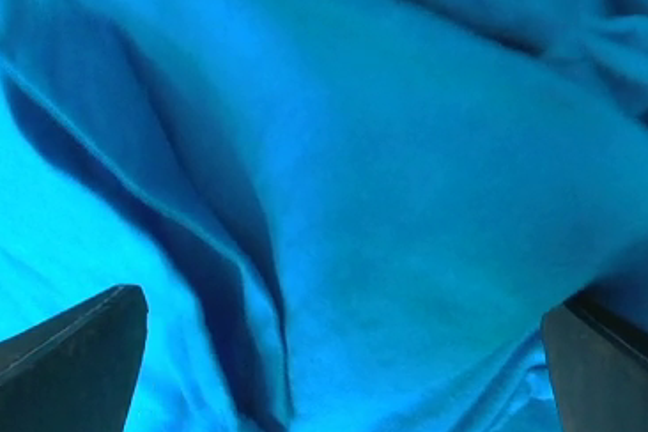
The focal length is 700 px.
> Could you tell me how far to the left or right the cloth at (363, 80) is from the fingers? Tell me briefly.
Something like 0.5 centimeters to the right.
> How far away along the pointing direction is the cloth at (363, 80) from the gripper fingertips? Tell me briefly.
1.9 centimeters in the pointing direction.
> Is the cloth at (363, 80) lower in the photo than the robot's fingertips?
No.
